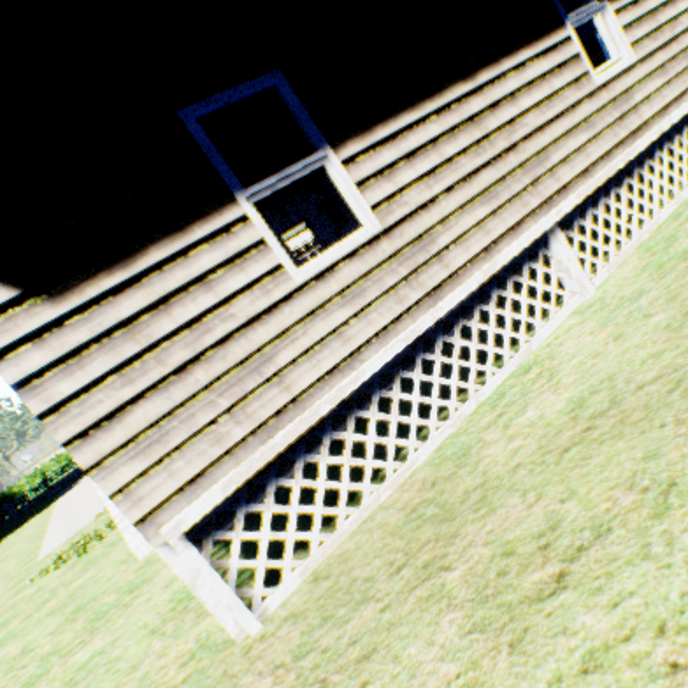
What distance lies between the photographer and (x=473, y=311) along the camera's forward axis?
5721 mm

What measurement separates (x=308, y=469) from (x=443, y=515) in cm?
356

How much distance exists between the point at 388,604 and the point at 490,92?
5.34 meters

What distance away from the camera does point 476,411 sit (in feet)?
17.7

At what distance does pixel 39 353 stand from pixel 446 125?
4.24 m

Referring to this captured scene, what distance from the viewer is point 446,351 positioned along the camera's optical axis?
828 cm

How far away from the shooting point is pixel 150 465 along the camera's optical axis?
4.20 metres

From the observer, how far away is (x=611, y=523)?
277cm

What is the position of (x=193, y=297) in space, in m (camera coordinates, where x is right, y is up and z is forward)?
(-1.11, 0.34, 4.52)

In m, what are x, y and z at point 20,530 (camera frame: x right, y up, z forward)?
(-16.04, -9.52, 30.36)

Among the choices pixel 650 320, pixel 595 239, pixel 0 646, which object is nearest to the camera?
pixel 650 320

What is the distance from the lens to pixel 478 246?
5.75m

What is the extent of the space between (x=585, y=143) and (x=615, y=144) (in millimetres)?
572

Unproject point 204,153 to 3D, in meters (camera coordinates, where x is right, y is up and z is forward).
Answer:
(-1.07, 1.50, 4.75)

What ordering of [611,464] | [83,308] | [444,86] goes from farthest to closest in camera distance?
[444,86], [83,308], [611,464]

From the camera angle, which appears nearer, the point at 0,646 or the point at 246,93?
the point at 246,93

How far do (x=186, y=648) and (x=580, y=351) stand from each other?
435 centimetres

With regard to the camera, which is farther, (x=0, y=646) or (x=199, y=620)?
(x=0, y=646)

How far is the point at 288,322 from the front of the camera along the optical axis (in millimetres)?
4794

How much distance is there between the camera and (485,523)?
3.55m

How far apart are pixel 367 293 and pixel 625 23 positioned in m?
5.78

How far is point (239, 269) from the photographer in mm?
4703
